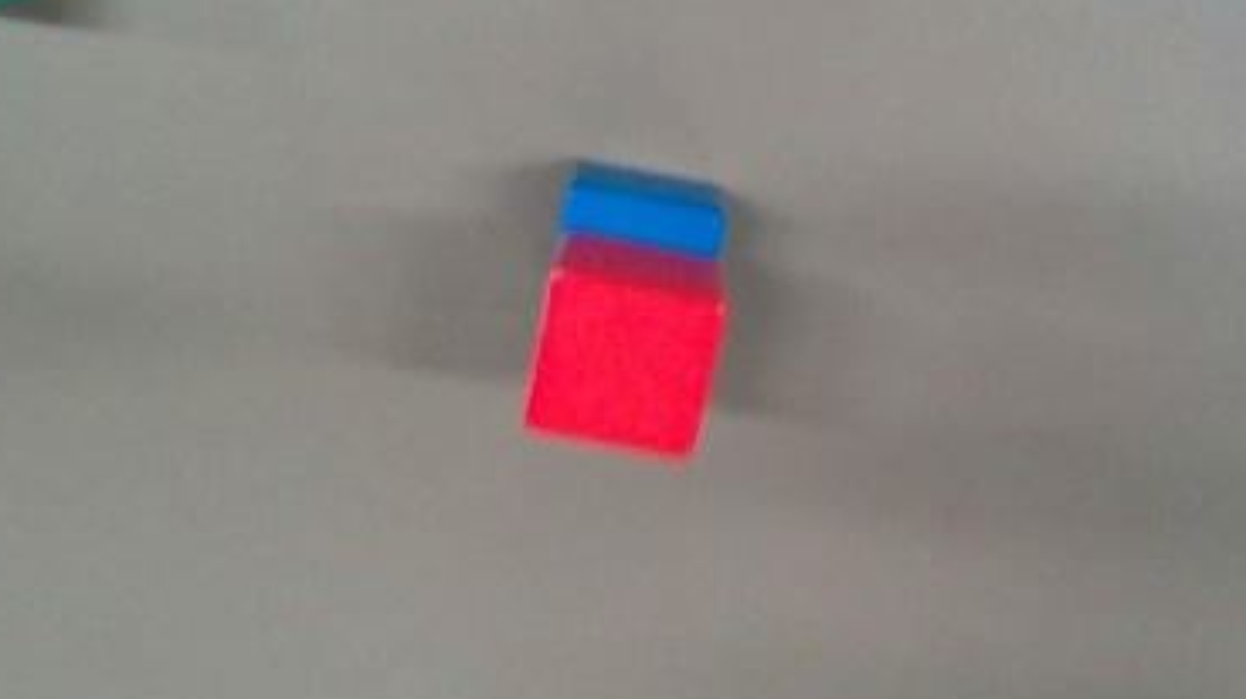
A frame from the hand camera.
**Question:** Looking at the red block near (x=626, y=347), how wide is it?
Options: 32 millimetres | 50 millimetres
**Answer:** 50 millimetres

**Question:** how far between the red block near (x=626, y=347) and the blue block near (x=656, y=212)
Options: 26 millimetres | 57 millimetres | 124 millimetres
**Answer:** 57 millimetres

